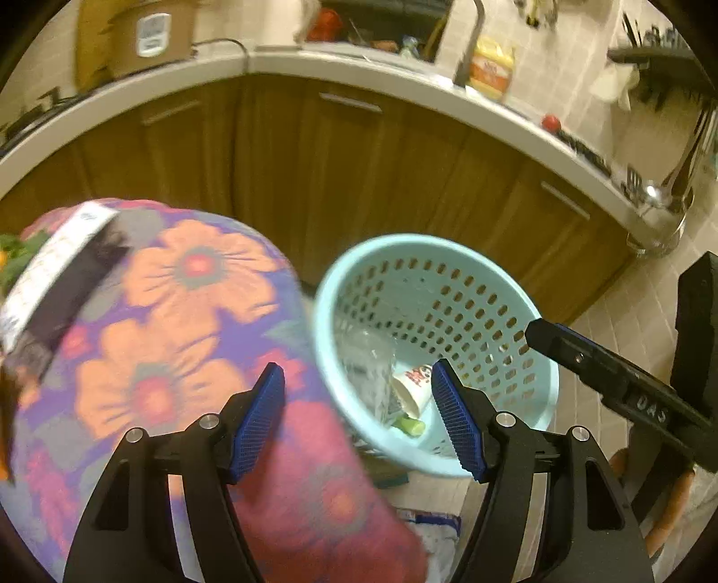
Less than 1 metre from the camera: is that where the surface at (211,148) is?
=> Yes.
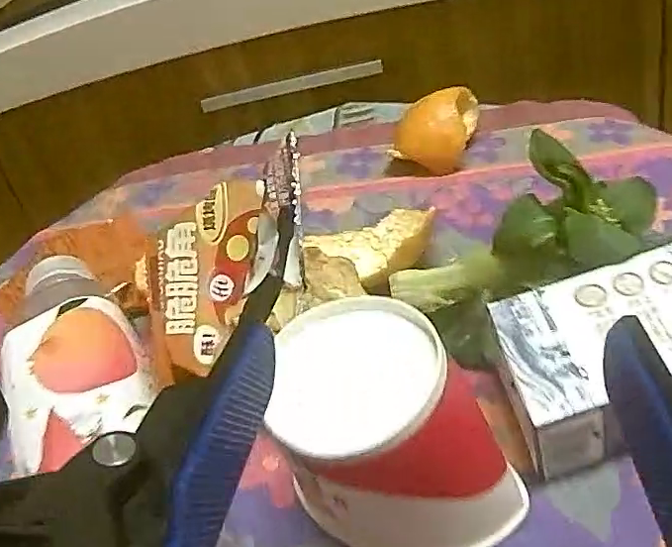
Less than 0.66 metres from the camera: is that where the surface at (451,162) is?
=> Yes.
